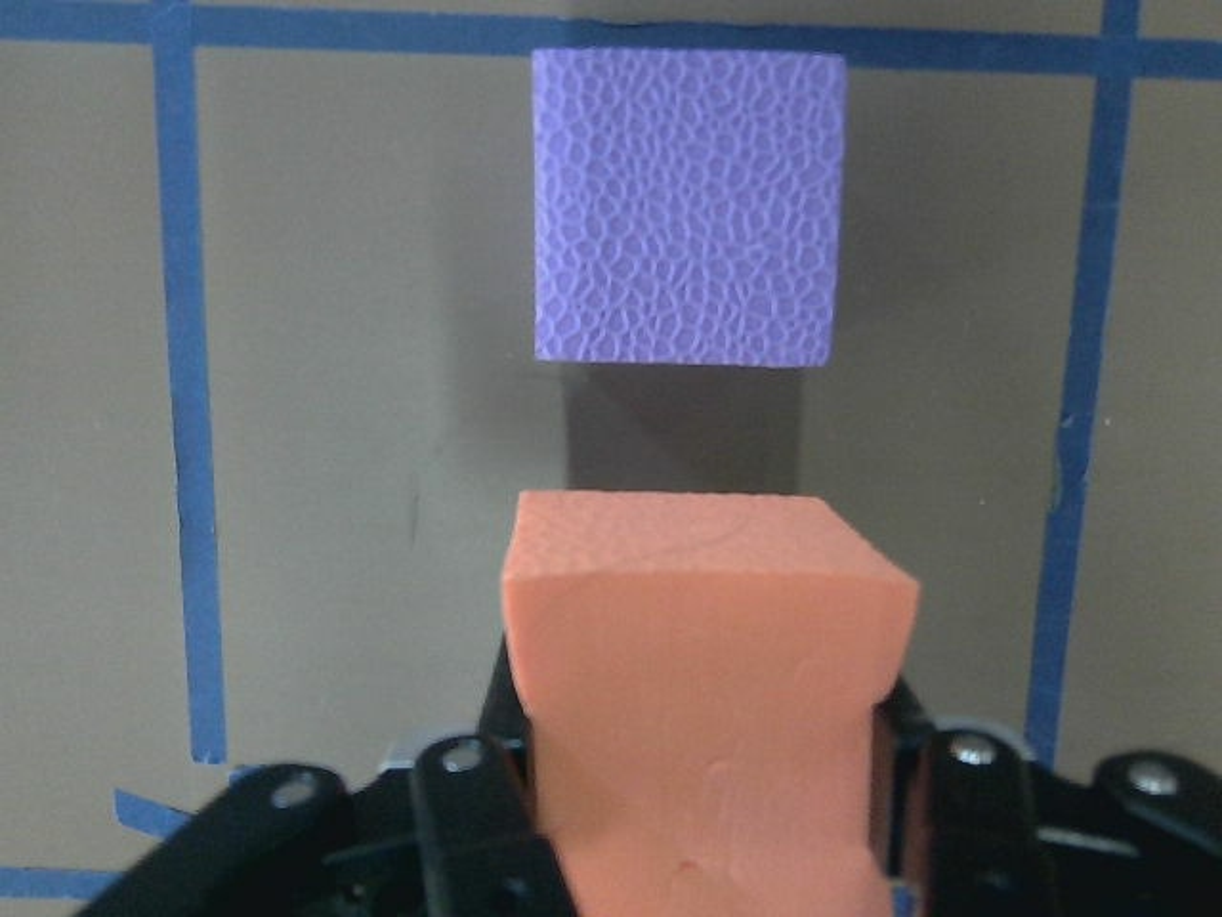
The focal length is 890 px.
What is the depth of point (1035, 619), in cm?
25.6
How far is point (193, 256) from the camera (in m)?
0.23
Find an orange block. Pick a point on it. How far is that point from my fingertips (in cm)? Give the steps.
Where the fingertips would meet: at (691, 672), depth ≈ 15.9 cm
Orange block: at (707, 640), depth ≈ 12.8 cm
Forward = object depth - fingertip depth = 12.8 - 15.9 = -3.1 cm
Right of the fingertips ≈ 0.0 cm
Down from the fingertips ≈ -1.2 cm
Total distance = √(forward² + right² + down²) = √((-3.1)² + 0.0² + (-1.2)²) = 3.3 cm
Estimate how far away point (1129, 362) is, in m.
0.24
